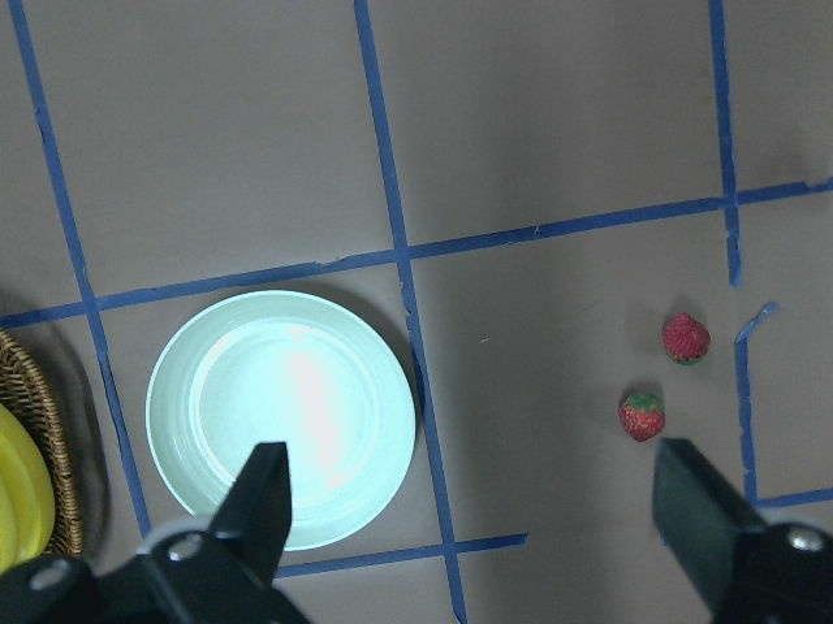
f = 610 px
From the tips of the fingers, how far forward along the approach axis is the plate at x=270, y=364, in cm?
28.8
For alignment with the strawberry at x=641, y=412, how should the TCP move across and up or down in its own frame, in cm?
right 13.6, down 9.2
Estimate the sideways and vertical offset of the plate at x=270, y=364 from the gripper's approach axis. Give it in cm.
left 13.6, down 6.4
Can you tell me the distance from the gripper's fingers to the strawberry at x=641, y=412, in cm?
31.5
